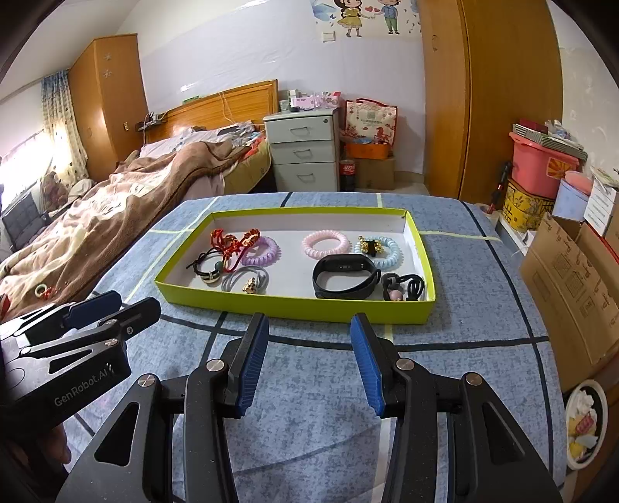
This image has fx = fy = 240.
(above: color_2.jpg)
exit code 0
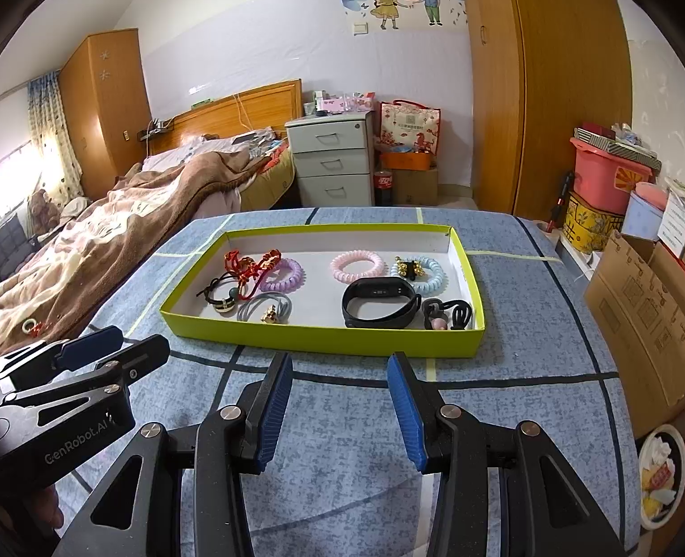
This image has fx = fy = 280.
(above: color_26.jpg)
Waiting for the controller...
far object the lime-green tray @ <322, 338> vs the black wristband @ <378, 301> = black wristband
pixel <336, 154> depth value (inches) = 49.5
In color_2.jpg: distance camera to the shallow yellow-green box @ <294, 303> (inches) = 7.6
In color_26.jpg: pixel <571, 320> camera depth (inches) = 7.6
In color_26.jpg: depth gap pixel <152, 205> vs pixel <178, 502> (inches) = 32.1
